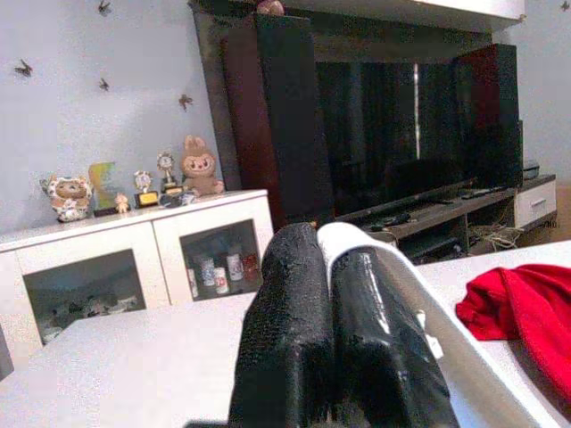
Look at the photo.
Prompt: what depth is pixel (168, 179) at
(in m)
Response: 1.393 meters.

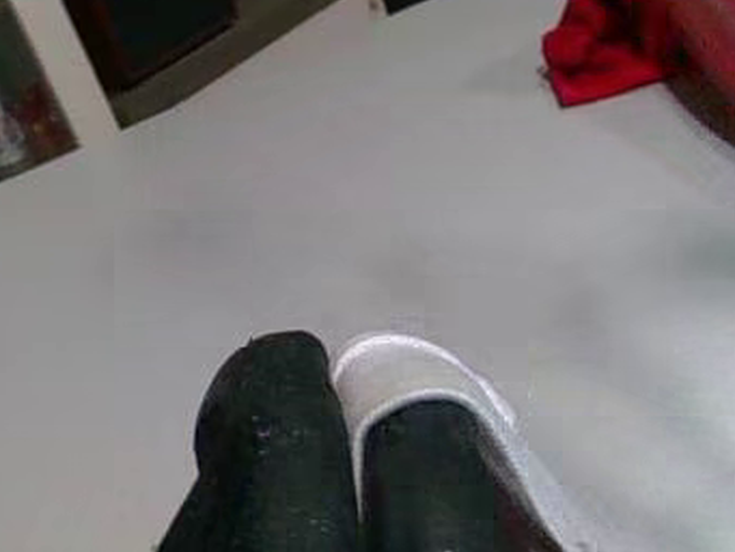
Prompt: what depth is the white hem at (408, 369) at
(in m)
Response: 0.087 meters.

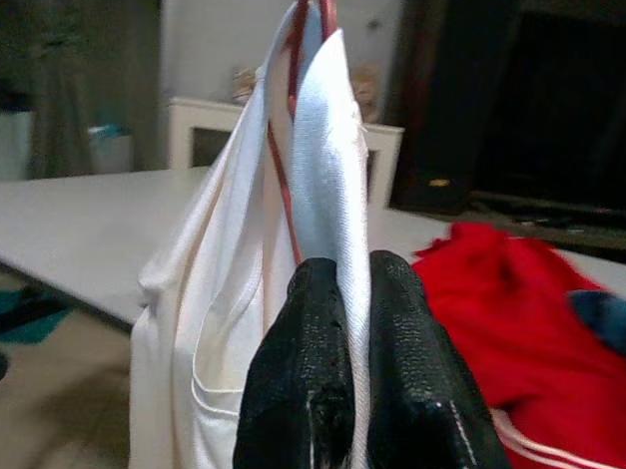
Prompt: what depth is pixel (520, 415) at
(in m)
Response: 0.273 meters.

